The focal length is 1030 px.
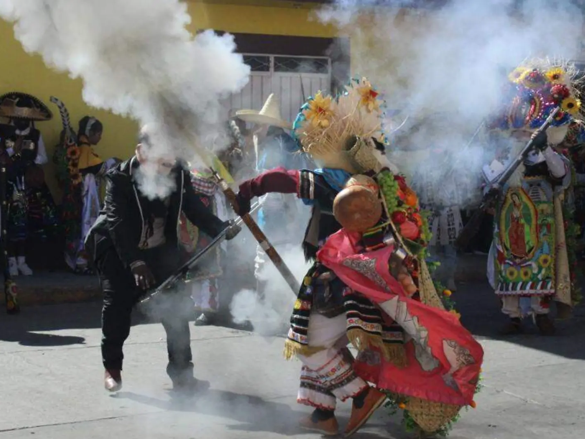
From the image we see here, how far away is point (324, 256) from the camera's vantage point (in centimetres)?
569

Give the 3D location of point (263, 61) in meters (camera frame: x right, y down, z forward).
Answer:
(-0.36, -2.00, 13.01)

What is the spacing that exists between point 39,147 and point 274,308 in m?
3.92

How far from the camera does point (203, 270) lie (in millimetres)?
6883

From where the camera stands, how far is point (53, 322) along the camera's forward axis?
31.2 feet

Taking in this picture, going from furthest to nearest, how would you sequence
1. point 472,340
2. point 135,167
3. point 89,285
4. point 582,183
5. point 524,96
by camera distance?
point 582,183 → point 89,285 → point 524,96 → point 135,167 → point 472,340

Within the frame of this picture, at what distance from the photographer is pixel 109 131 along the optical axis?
1242 centimetres

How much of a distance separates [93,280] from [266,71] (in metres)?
3.57

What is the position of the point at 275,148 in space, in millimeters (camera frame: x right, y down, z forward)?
(-151, -641, 9320)

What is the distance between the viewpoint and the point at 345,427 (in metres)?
5.94

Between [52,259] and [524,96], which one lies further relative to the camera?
[52,259]

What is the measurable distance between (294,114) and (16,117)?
11.7 feet

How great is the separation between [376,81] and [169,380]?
3.95 meters

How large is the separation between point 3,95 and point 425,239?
7.11 metres

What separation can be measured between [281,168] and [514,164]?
3323 mm

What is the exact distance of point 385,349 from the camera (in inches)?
218

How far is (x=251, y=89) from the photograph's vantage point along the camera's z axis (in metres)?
12.9

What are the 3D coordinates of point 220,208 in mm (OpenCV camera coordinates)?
(-699, -110, 10038)

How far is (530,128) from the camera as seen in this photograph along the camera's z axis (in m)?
8.64

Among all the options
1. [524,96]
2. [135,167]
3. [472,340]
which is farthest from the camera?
[524,96]

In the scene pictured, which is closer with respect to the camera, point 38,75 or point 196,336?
point 196,336

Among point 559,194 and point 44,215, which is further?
point 44,215

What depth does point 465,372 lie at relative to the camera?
545 centimetres
